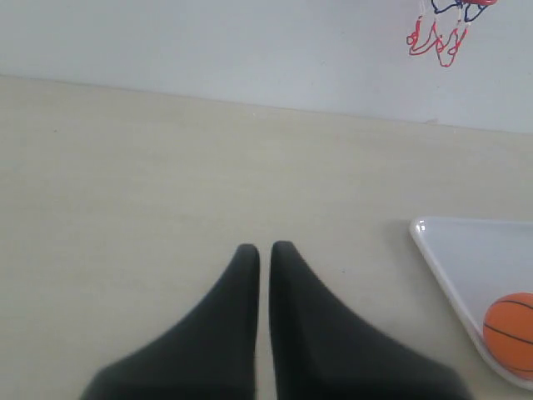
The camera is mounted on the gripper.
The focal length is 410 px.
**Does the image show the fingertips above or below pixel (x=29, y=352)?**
Above.

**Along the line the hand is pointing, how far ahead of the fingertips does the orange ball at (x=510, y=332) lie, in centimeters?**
14.5 centimeters.

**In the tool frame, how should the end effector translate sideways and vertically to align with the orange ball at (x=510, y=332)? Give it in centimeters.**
Right 17.8 centimeters, down 13.9 centimeters.

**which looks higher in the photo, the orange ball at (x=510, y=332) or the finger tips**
The finger tips.

